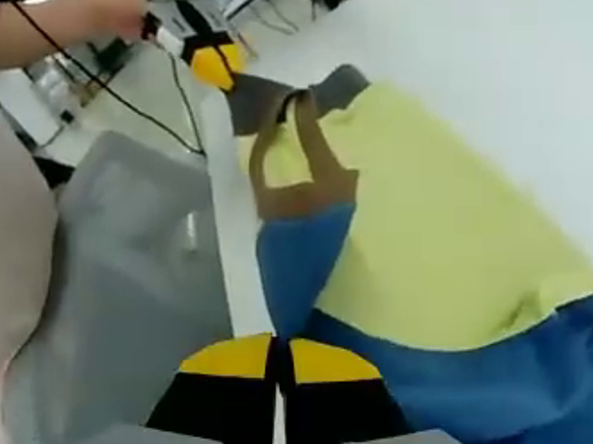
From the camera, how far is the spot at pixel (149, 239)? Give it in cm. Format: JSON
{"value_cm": 38.3}
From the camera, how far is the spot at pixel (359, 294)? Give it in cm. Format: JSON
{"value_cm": 28.2}
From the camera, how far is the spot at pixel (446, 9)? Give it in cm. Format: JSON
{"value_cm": 46.6}
